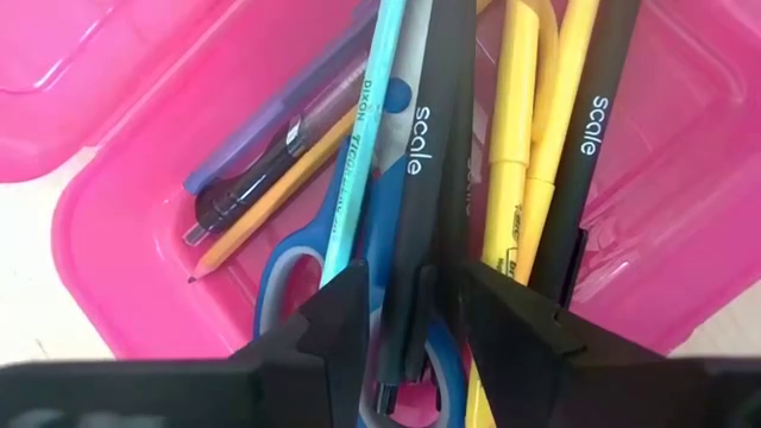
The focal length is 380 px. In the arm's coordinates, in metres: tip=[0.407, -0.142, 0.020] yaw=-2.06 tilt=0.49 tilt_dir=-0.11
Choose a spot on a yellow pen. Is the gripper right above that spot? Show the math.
Yellow pen: pixel (577, 25)
Going straight down, the gripper lands at: (416, 276)
Error right in the image: about 0.045 m
Error up in the image: about 0.068 m
Image right, in the arm's axes = (cos(yaw), sin(yaw)) = (cos(-2.06), sin(-2.06)) = (-0.470, -0.883)
Image up, in the arm's axes = (-sin(yaw), cos(yaw)) = (0.883, -0.470)
Move = error right * image right + error up * image up = 0.045 * (-0.470, -0.883) + 0.068 * (0.883, -0.470) = (0.039, -0.072) m
Goal = tip + move = (0.407, -0.142) + (0.039, -0.072) = (0.446, -0.214) m
Distance to move = sqrt(0.039^2 + (-0.072)^2) = 0.082 m
Lined up (within 0.02 m)? 0.082 >= 0.02, so no
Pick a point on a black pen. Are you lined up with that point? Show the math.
Black pen: pixel (561, 244)
Going straight down, the gripper lands at: (416, 276)
Error right in the image: about 0.040 m
Error up in the image: about 0.009 m
Image right, in the arm's axes = (cos(yaw), sin(yaw)) = (cos(-2.06), sin(-2.06)) = (-0.470, -0.883)
Image up, in the arm's axes = (-sin(yaw), cos(yaw)) = (0.883, -0.470)
Move = error right * image right + error up * image up = 0.040 * (-0.470, -0.883) + 0.009 * (0.883, -0.470) = (-0.011, -0.040) m
Goal = tip + move = (0.407, -0.142) + (-0.011, -0.040) = (0.396, -0.182) m
Distance to move = sqrt((-0.011)^2 + (-0.040)^2) = 0.041 m
Lined up (within 0.02 m)? 0.041 >= 0.02, so no
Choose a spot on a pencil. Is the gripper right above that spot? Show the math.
Pencil: pixel (324, 150)
Going straight down, the gripper lands at: (416, 276)
Error right in the image: about -0.032 m
Error up in the image: about 0.041 m
Image right, in the arm's axes = (cos(yaw), sin(yaw)) = (cos(-2.06), sin(-2.06)) = (-0.470, -0.883)
Image up, in the arm's axes = (-sin(yaw), cos(yaw)) = (0.883, -0.470)
Move = error right * image right + error up * image up = -0.032 * (-0.470, -0.883) + 0.041 * (0.883, -0.470) = (0.051, 0.009) m
Goal = tip + move = (0.407, -0.142) + (0.051, 0.009) = (0.458, -0.133) m
Distance to move = sqrt(0.051^2 + 0.009^2) = 0.052 m
Lined up (within 0.02 m)? 0.052 >= 0.02, so no
